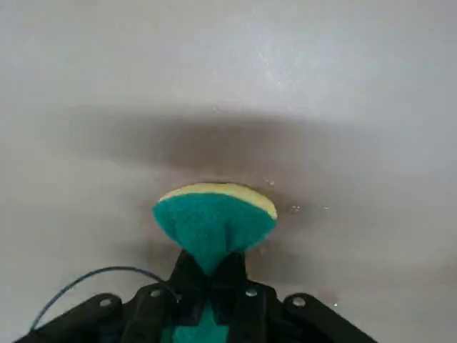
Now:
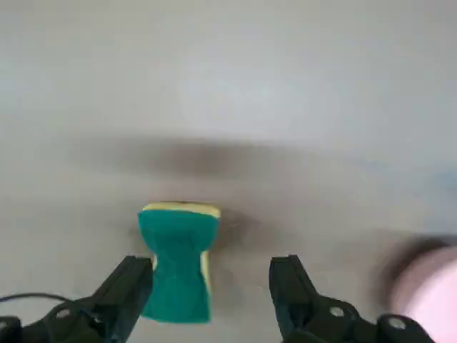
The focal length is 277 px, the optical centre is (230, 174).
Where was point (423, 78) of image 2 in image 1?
out of view
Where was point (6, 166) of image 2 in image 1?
out of view
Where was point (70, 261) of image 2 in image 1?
[50, 244]
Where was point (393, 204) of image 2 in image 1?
out of view
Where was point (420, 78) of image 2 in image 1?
out of view
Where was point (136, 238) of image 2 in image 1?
[145, 217]
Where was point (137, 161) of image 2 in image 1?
[150, 97]
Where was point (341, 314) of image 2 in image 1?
on the gripper
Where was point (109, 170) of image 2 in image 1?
[107, 110]
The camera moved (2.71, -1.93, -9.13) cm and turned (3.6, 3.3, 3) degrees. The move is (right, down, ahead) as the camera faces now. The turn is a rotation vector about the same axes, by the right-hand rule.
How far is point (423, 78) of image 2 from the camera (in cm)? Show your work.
Same point in image 1: out of view, so can't triangulate
Depth by eye ~ 23.1 cm
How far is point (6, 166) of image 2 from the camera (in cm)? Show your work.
Same point in image 1: out of view, so can't triangulate
Depth by eye ~ 24.6 cm
